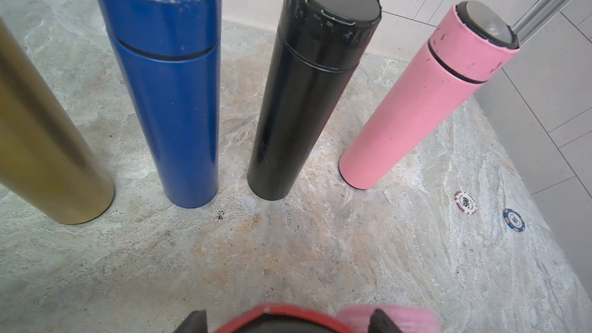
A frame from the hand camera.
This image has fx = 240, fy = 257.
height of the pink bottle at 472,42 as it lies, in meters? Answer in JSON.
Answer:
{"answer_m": 0.22}
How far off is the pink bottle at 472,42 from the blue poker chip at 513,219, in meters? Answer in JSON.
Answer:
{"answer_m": 0.37}
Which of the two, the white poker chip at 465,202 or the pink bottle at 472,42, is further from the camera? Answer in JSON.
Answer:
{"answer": "white poker chip"}
